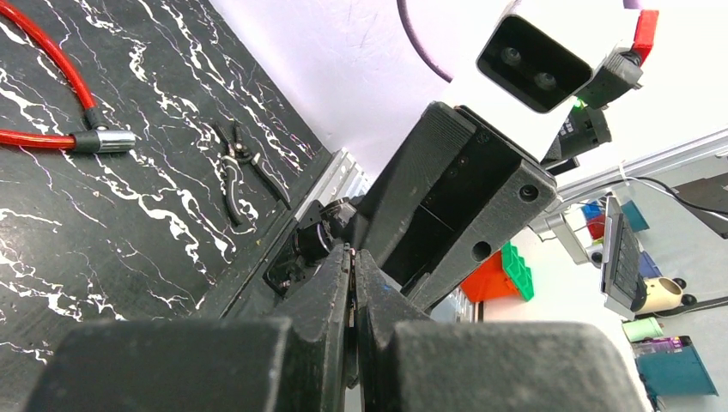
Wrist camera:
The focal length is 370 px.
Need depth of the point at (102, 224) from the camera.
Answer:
~385 mm
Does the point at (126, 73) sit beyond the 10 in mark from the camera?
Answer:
yes
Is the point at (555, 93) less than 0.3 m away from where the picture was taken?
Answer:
yes
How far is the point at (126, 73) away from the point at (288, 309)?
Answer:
~521 mm
